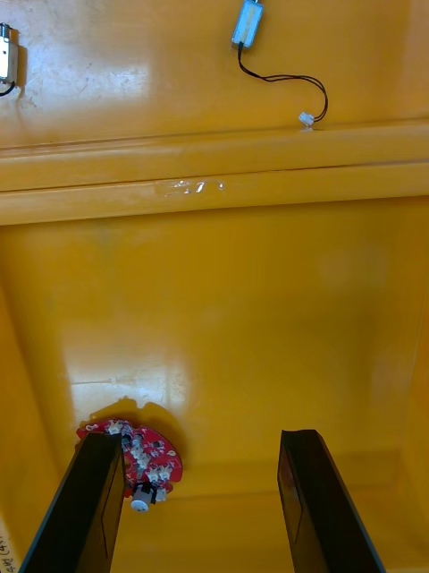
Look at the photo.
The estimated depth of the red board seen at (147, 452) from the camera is 11.1 inches.
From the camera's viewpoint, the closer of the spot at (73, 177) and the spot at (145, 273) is the spot at (73, 177).
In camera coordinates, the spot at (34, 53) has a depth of 7.7 inches.
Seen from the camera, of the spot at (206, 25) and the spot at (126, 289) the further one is the spot at (126, 289).
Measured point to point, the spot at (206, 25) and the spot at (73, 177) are 4.6 inches apart.
